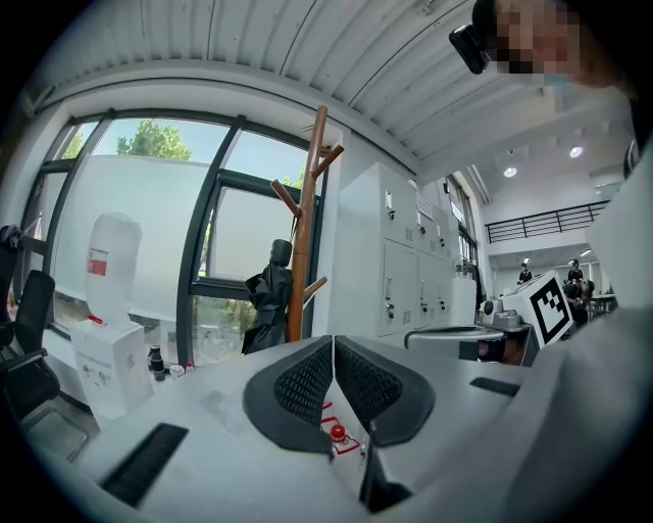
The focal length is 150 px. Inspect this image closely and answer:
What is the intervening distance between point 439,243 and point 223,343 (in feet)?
5.828

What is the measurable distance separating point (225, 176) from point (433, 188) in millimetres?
2786

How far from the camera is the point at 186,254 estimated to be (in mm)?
787

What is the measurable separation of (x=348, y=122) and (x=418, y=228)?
1288mm

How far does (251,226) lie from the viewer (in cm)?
116.5

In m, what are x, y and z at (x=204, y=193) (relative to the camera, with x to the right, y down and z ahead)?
(-0.881, -0.477, 0.865)

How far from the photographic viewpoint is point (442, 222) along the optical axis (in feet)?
3.477

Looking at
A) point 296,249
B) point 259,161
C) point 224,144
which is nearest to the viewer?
point 296,249

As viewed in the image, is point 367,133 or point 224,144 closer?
point 224,144

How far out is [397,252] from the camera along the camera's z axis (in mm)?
723

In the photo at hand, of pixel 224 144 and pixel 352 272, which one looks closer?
pixel 352 272

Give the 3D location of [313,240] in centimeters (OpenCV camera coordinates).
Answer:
(-12.8, -16.9, 126.6)

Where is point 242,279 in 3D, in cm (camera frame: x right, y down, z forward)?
(-68.9, 14.7, 112.5)

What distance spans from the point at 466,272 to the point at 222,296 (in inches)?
135.72

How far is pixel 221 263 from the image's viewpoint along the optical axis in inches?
41.42

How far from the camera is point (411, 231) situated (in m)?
0.809

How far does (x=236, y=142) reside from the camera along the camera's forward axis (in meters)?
1.066

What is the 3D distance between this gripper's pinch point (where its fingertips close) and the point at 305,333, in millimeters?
1170

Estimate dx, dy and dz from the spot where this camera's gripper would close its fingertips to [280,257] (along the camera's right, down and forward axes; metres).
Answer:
(-0.098, -0.059, 0.166)

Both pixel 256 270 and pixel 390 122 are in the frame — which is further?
pixel 390 122

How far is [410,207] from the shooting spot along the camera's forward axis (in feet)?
2.744

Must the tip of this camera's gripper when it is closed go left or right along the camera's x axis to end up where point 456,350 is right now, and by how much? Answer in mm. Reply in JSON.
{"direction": "right", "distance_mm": 118}

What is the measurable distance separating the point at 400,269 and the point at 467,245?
5.029m

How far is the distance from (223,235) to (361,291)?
109.0 cm

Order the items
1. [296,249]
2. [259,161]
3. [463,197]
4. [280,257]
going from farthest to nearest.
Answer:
[463,197], [259,161], [296,249], [280,257]

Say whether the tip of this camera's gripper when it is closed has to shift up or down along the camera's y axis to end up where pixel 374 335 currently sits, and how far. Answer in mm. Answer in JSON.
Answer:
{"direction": "down", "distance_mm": 267}

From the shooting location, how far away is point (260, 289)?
0.787 feet
